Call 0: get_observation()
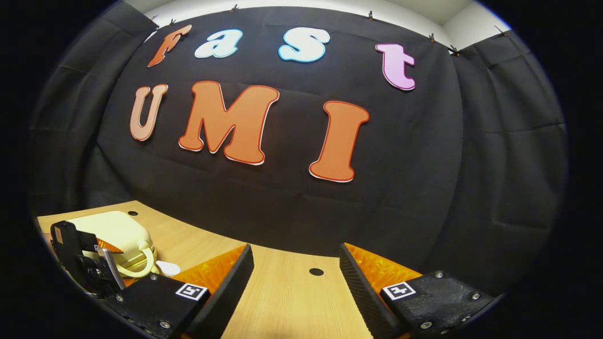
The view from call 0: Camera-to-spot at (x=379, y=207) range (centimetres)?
60.2
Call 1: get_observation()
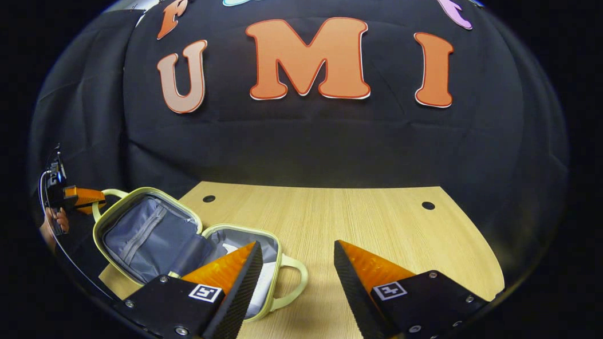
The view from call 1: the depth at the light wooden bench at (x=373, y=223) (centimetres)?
51.4
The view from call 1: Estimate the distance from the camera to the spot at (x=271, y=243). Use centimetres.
39.3
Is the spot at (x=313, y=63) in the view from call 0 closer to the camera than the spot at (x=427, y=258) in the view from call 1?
Nope.
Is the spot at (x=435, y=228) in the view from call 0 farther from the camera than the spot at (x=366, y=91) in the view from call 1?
Yep.
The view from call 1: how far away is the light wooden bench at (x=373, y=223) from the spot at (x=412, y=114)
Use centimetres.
39.2
